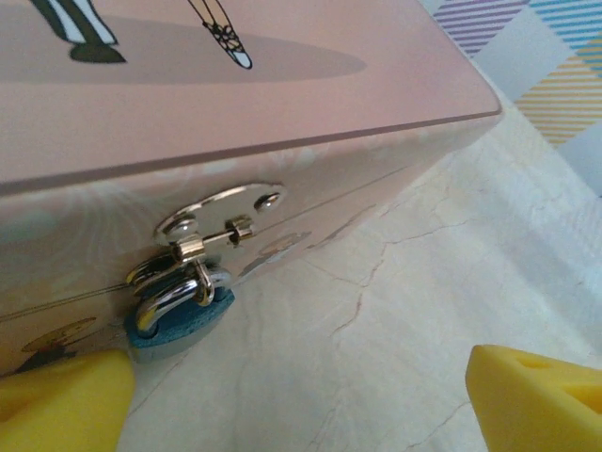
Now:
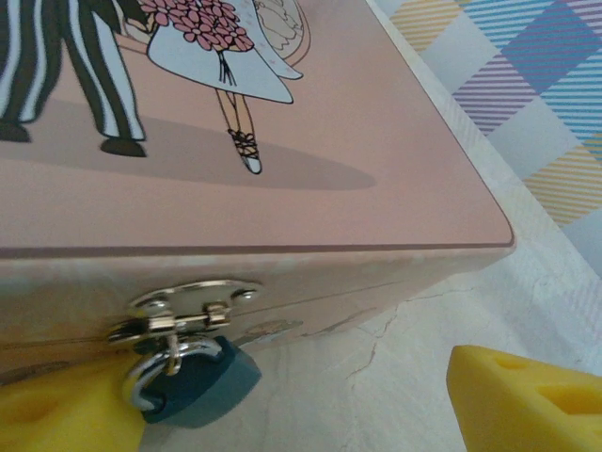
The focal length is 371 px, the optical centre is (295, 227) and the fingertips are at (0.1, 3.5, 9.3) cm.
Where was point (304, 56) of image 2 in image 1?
out of view
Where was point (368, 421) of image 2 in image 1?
[358, 378]
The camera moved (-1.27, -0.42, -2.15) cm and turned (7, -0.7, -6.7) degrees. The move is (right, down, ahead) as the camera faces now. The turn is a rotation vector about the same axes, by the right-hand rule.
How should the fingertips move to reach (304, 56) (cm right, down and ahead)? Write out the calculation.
Same point in image 1: out of view, so can't triangulate
Estimated depth ≈ 11.6 cm
Right of the camera = (x − centre x) × depth / focal length = (304 − 295) × 11.6 / 371 = 0.3 cm
Down from the camera = (y − centre y) × depth / focal length = (56 − 227) × 11.6 / 371 = -5.3 cm
Offset = (right, down, depth) − fingertips = (0.3, -5.3, 11.6) − (0.1, 3.5, 9.3) = (0.2, -8.8, 2.3) cm
Is that point where the fingertips would close? no
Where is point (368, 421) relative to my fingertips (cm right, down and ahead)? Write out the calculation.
Same point in image 1: (358, 378)
Lens distortion: small
With the camera's turn undone = (358, 378) rotated by (-7, 0.7, 6.7) degrees = (345, 441)
Parallax in x = 345 − 368 = -23 px
Pixels from centre = 345 − 295 = 50 px
Depth = (focal length × move right − pixels from centre × move ahead) / parallax = (371 × (-1.27) − 50 × (-2.15)) / (-23) = (-471.17 − (-107.5)) / (-23) = -363.67 / (-23) = 15.8 cm
Right of the camera = (x − centre x) × depth / focal length = (368 − 295) × 15.8 / 371 = 3.1 cm
Down from the camera = (y − centre y) × depth / focal length = (421 − 227) × 15.8 / 371 = 8.3 cm
Offset = (right, down, depth) − fingertips = (3.1, 8.3, 15.8) − (0.1, 3.5, 9.3) = (3.0, 4.8, 6.5) cm
Is that point where the fingertips would close? no
